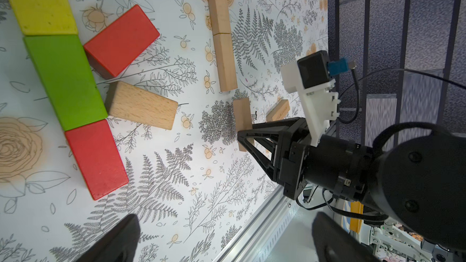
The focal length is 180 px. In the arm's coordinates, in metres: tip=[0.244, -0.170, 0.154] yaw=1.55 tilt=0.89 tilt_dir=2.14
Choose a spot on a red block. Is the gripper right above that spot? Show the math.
Red block: at (92, 145)
Spot straight below the gripper: (132, 168)
Offset right in the image ≈ -0.040 m
Offset up in the image ≈ 0.032 m
Image right, in the arm's axes = (cos(yaw), sin(yaw)) = (cos(1.55), sin(1.55)) = (0.021, 1.000)
Image up, in the arm's axes = (-sin(yaw), cos(yaw)) = (-1.000, 0.021)
Move = offset right × image right + offset up × image up = -0.040 × (0.021, 1.000) + 0.032 × (-1.000, 0.021) = (-0.033, -0.039) m
Target = tip + move = (0.244, -0.170) + (-0.033, -0.039) = (0.211, -0.209) m
Distance to move = √((-0.033)² + (-0.039)²) = 0.051 m
Lined up (within 0.02 m)? 0.051 ≥ 0.02, so no
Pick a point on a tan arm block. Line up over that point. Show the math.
Tan arm block: at (131, 103)
Spot straight below the gripper: (132, 168)
Offset right in the image ≈ -0.011 m
Offset up in the image ≈ 0.064 m
Image right, in the arm's axes = (cos(yaw), sin(yaw)) = (cos(1.55), sin(1.55)) = (0.021, 1.000)
Image up, in the arm's axes = (-sin(yaw), cos(yaw)) = (-1.000, 0.021)
Move = offset right × image right + offset up × image up = -0.011 × (0.021, 1.000) + 0.064 × (-1.000, 0.021) = (-0.064, -0.010) m
Target = tip + move = (0.244, -0.170) + (-0.064, -0.010) = (0.180, -0.180) m
Distance to move = √((-0.064)² + (-0.010)²) = 0.065 m
Lined up already (within 0.02 m)? 0.065 ≥ 0.02, so no
